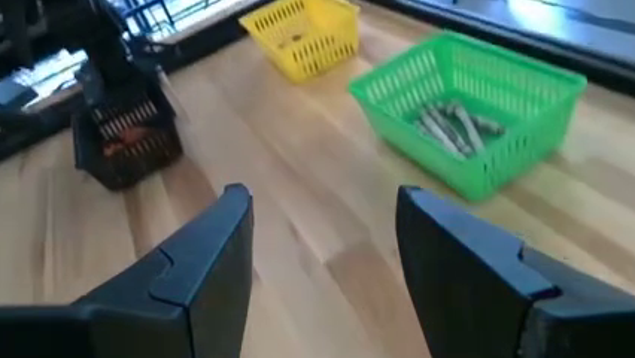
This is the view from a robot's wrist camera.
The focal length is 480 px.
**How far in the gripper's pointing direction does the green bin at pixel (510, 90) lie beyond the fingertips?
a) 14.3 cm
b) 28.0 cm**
b)

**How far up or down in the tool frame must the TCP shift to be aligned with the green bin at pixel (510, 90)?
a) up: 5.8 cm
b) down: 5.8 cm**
b)

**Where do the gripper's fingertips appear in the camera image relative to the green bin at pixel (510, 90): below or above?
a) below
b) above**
a)

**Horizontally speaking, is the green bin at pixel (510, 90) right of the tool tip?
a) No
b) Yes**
b)

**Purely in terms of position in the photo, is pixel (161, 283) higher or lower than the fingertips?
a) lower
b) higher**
a)

